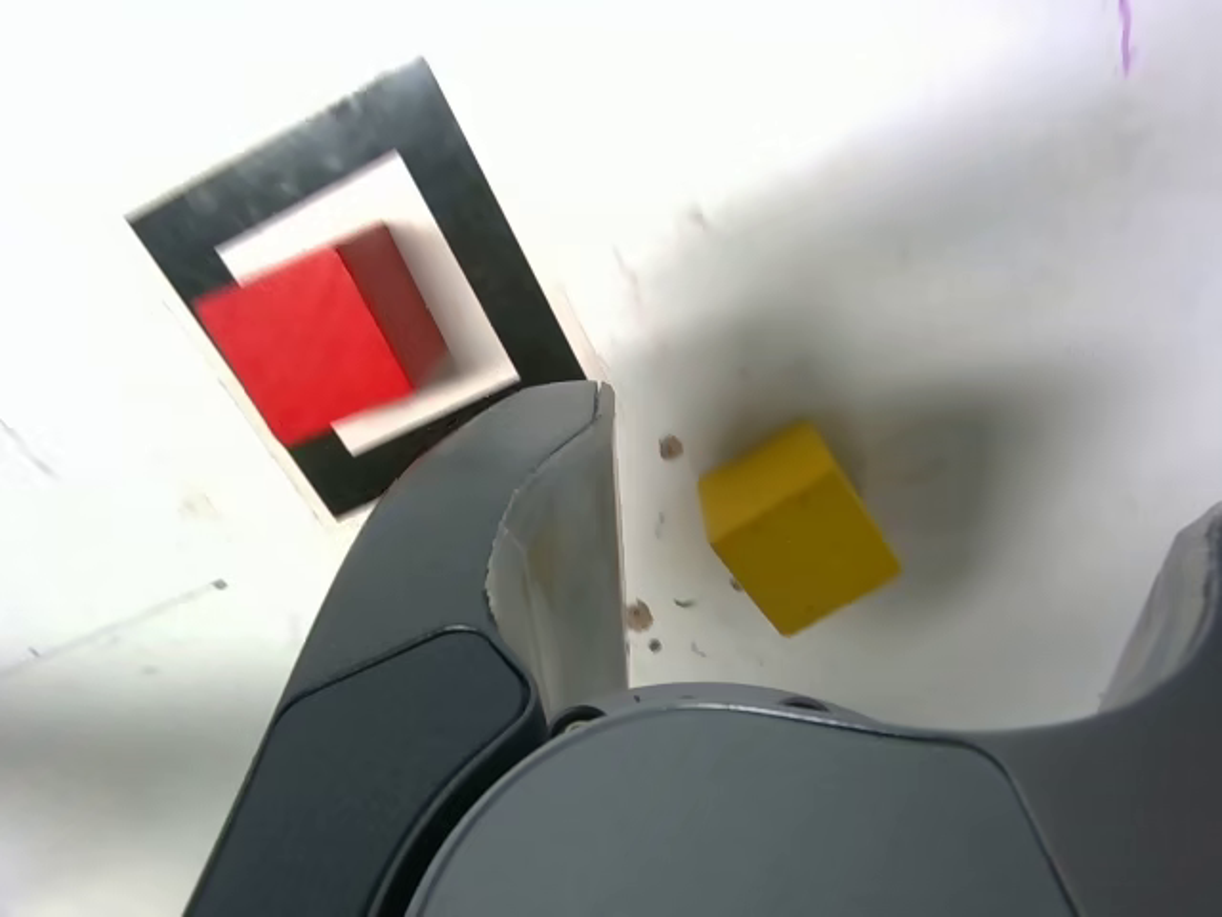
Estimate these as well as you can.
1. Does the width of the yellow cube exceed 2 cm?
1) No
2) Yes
2) Yes
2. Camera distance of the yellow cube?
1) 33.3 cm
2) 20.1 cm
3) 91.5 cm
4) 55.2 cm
2) 20.1 cm
